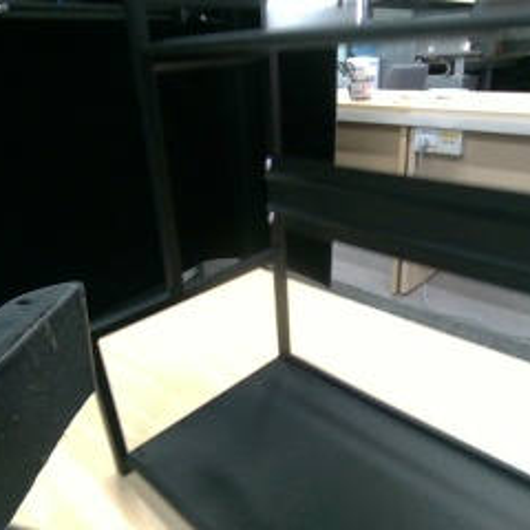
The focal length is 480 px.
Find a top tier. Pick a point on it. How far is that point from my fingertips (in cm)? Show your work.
Where the fingertips would meet: at (315, 293), depth ≈ 11.2 cm
Top tier: at (520, 232), depth ≈ 28.8 cm
Ahead = object depth − fingertip depth = 28.8 − 11.2 = 17.6 cm
Right of the fingertips ≈ 13.7 cm
Down from the fingertips ≈ -2.6 cm
Straight-line distance = √(ahead² + right² + down²) = √(17.6² + 13.7² + (-2.6)²) = 22.5 cm
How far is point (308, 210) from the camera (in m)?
0.381
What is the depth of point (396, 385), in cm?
48.8
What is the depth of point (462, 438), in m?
0.417
